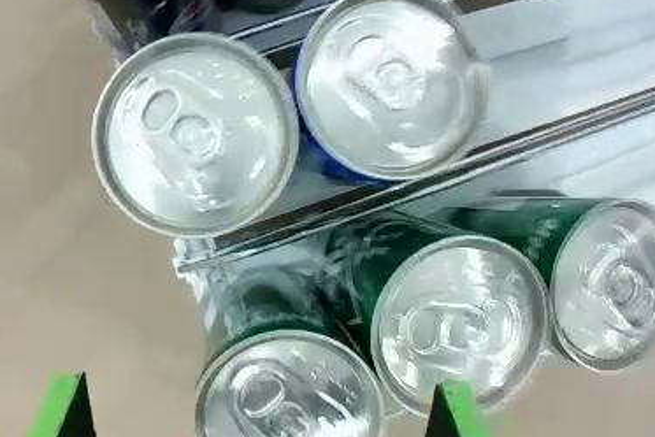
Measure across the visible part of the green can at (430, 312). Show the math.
Real size ~ 5.0 cm
Edge pixels: (407, 408), (452, 227)
Apparent size = sqrt((452 - 407)**2 + (408 - 227)**2) = 187 px
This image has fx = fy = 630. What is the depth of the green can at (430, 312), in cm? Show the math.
Depth = focal length * real size / apparent size = 630 * 5.0 / 187 = 16.8 cm
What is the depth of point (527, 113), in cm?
29.5
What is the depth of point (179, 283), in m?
0.300
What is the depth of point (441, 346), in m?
0.161
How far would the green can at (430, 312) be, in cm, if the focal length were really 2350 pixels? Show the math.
Depth = focal length * real size / apparent size = 2350 * 5.0 / 187 = 62.8 cm
